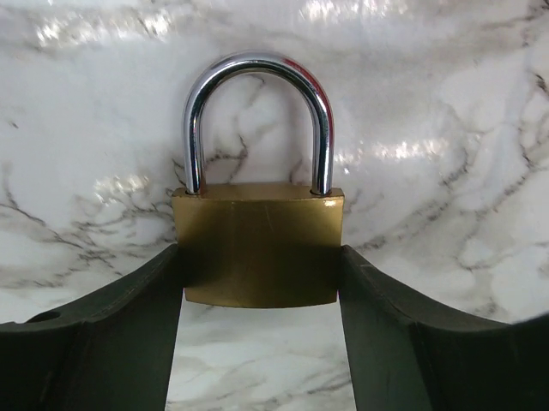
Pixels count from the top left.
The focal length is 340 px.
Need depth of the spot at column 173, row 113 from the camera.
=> 12.7 centimetres
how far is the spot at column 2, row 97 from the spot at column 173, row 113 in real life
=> 5.8 centimetres
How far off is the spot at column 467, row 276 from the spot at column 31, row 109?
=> 21.8 centimetres
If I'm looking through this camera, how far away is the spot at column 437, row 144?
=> 14.9 centimetres
